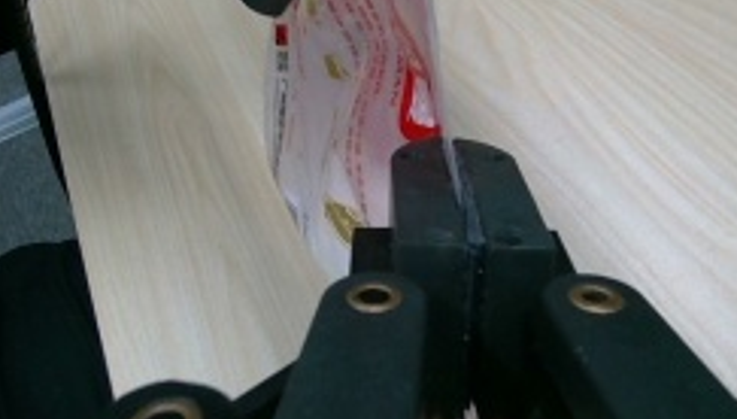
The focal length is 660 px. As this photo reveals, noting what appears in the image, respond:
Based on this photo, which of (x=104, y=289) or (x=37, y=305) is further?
(x=37, y=305)

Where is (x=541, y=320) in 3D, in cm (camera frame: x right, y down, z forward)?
(1.9, 1.2, 7.3)

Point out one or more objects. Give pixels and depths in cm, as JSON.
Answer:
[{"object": "bag", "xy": [356, 47], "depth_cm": 14.6}]

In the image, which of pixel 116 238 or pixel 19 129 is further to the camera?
pixel 19 129

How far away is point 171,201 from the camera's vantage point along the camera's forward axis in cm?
35.2

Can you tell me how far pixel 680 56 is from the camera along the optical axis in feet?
1.105

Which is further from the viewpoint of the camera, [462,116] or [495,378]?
[462,116]

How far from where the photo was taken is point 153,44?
424 mm

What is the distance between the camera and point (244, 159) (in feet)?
1.173

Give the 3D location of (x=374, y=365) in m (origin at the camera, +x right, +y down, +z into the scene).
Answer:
(0.001, 0.014, 0.063)

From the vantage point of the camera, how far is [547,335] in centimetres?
7.1

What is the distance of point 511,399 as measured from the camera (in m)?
0.083

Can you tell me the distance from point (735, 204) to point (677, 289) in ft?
0.168

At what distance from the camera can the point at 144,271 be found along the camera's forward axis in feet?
1.088

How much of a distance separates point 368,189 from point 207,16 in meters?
0.305

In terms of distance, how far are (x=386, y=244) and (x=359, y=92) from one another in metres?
0.072

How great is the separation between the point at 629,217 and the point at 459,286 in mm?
240

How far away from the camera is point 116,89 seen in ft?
1.335
